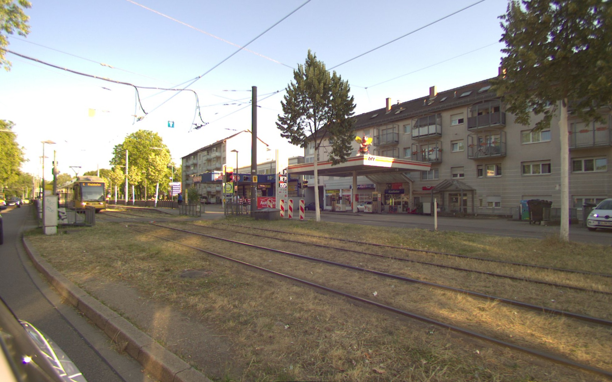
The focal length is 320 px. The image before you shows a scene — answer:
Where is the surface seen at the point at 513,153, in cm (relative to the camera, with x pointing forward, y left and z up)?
(3093, -2062, 347)

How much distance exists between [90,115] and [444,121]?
34137 millimetres

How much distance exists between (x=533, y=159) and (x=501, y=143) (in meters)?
3.00

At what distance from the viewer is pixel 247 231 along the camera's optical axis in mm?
14071

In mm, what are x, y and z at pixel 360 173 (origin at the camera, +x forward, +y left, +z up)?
(39674, -7437, 1965)

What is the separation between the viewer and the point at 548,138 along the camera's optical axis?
29.2m

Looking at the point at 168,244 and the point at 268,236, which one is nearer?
the point at 168,244

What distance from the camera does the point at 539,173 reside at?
29.7 metres

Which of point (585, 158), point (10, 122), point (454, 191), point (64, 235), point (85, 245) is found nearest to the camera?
point (85, 245)

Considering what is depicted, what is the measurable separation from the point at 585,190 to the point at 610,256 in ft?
85.7

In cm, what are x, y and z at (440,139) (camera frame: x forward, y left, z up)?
(3681, -1607, 565)

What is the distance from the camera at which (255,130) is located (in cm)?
2058

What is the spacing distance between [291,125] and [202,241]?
715 centimetres

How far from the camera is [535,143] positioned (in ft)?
96.8

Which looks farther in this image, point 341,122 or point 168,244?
point 341,122

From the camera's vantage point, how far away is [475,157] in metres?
32.6

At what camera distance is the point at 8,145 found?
5392cm

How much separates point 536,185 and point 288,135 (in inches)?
1040

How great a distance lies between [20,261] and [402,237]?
10468 mm

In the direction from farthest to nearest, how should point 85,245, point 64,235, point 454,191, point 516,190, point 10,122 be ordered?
point 10,122 → point 454,191 → point 516,190 → point 64,235 → point 85,245

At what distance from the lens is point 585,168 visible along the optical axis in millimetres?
26999

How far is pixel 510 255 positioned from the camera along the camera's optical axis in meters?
7.77

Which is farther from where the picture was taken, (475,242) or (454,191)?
(454,191)
